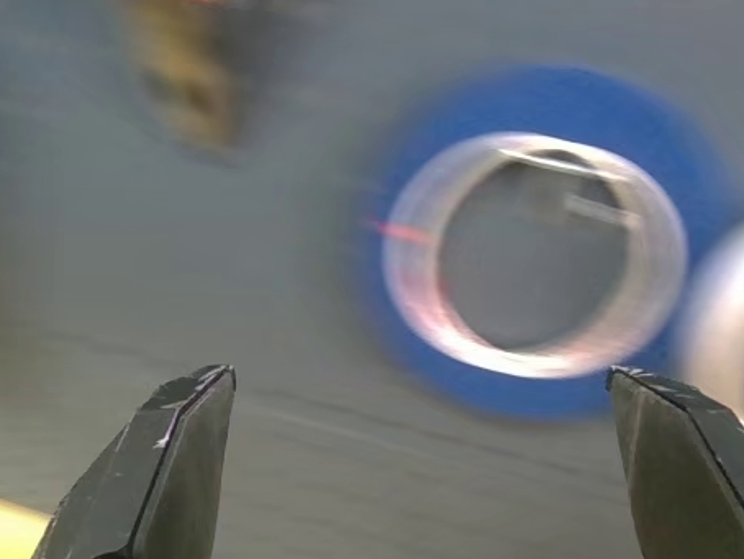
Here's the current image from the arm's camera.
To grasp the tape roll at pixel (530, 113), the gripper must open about 100 millimeters.
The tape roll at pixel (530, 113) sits 186 millimeters from the camera.
